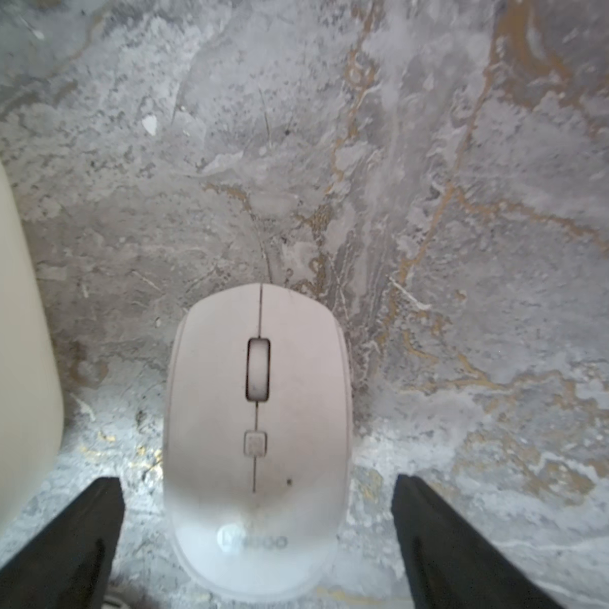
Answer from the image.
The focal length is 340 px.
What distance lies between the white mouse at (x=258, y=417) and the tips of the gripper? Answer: 19 mm
